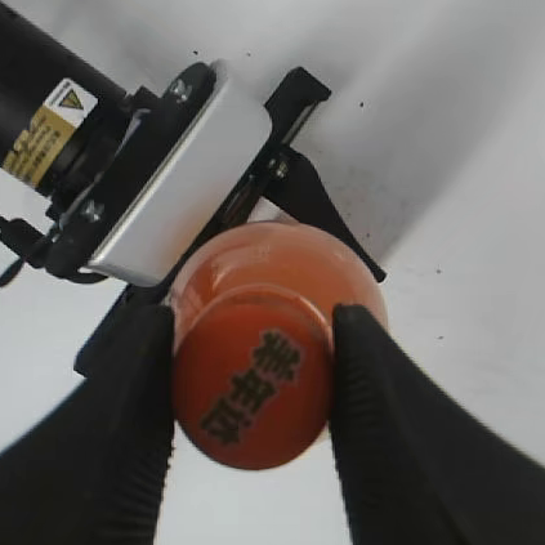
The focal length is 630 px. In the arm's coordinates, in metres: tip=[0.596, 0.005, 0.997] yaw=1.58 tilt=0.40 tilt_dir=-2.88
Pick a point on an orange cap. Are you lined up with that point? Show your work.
Orange cap: at (255, 385)
Where the gripper would land: (255, 353)
Error right in the image ~ 0.001 m
Error up in the image ~ -0.001 m
Image right, in the arm's axes = (cos(yaw), sin(yaw)) = (cos(1.58), sin(1.58)) = (-0.009, 1.000)
Image up, in the arm's axes = (-sin(yaw), cos(yaw)) = (-1.000, -0.009)
Move = error right * image right + error up * image up = 0.001 * (-0.009, 1.000) + (-0.001) * (-1.000, -0.009) = (0.001, 0.001) m
New position = tip + move = (0.596, 0.005) + (0.001, 0.001) = (0.597, 0.006) m
Distance to move = sqrt(0.001**2 + 0.001**2) = 0.001 m
Lined up (within 0.02 m)? 0.001 < 0.02, so yes
